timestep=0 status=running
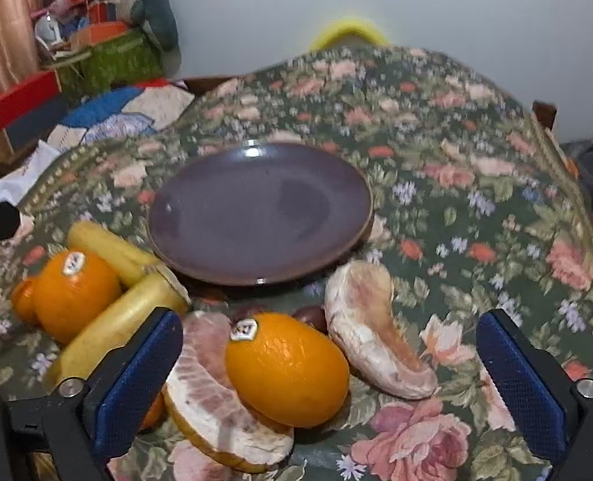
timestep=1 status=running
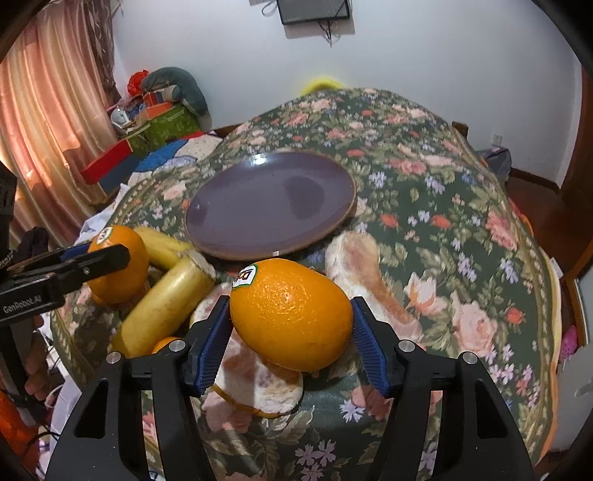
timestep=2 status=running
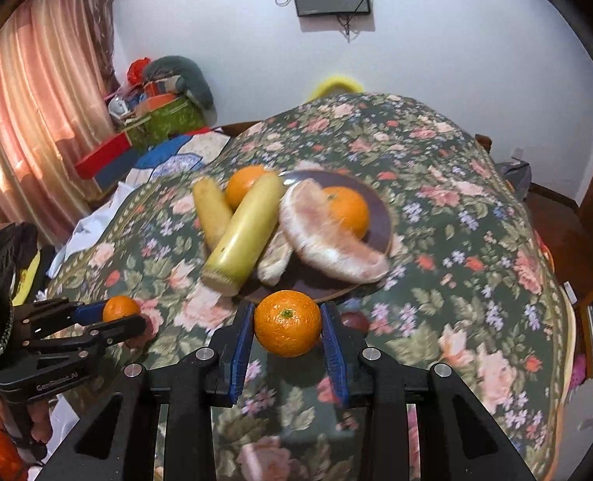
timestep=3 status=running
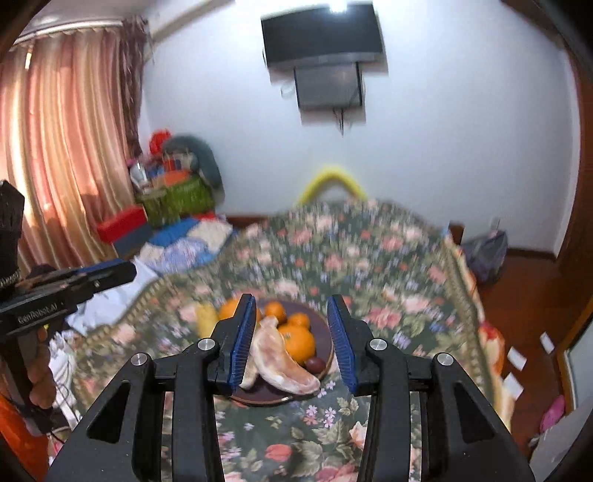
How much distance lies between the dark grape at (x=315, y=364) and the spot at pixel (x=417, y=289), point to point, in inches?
10.5
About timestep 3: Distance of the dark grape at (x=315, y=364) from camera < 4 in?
nope
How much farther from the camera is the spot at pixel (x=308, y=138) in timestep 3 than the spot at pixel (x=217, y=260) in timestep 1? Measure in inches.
46.1
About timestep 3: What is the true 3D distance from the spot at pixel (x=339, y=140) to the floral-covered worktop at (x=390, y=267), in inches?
44.2
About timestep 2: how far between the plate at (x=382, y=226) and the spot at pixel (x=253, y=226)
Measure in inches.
4.8
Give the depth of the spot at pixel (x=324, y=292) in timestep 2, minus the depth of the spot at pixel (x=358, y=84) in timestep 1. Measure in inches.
-36.0
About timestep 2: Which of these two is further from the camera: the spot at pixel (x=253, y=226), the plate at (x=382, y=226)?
plate at (x=382, y=226)
